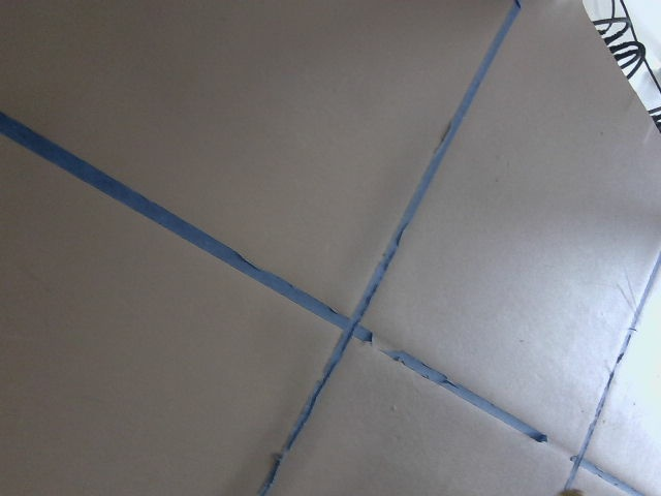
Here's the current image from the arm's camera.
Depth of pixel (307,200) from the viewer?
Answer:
34.4 cm
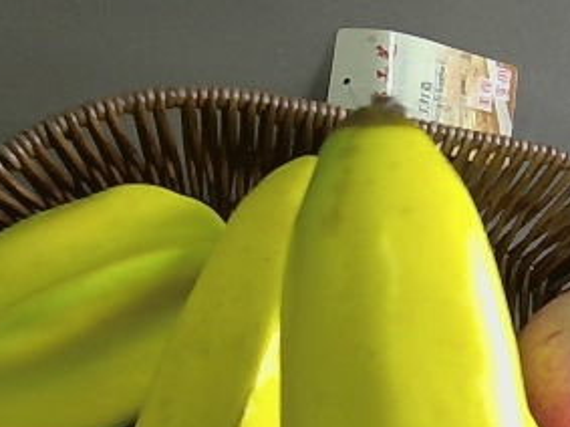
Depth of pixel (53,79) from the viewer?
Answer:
34.0 cm
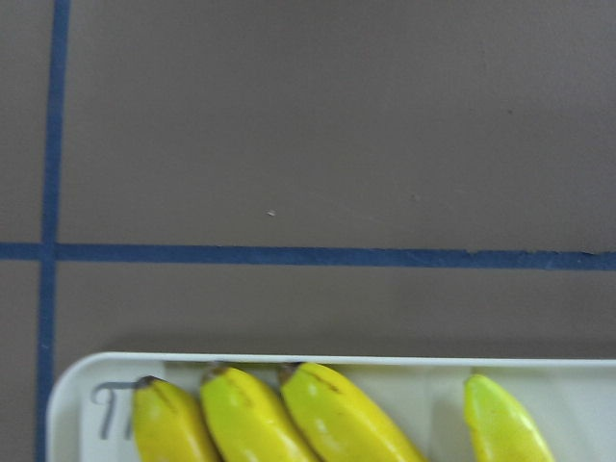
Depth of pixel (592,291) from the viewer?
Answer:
23.4 cm
